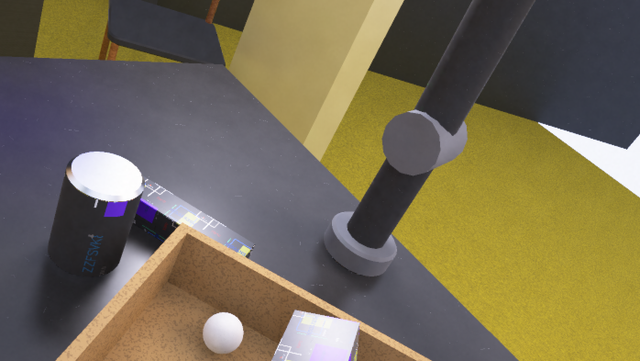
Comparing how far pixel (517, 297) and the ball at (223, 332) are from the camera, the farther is pixel (517, 297).
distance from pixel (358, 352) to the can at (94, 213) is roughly 0.293 meters
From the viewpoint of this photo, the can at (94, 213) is 0.539 meters away.
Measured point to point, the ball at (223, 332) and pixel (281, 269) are 0.178 meters apart.
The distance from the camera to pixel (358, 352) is 0.602 meters.
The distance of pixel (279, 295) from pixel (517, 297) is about 2.354 meters.
